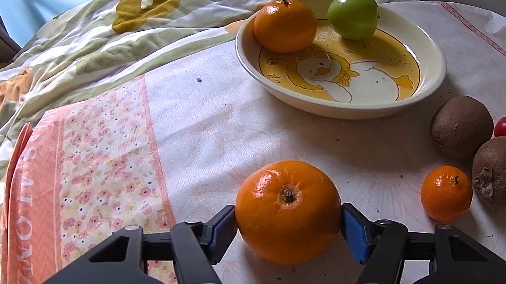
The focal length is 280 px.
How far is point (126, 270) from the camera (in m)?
0.062
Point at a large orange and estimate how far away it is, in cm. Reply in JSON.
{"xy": [288, 205], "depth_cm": 12.8}
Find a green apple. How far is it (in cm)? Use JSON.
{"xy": [352, 15], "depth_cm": 25.2}
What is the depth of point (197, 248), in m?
0.082
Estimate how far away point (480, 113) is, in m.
0.180
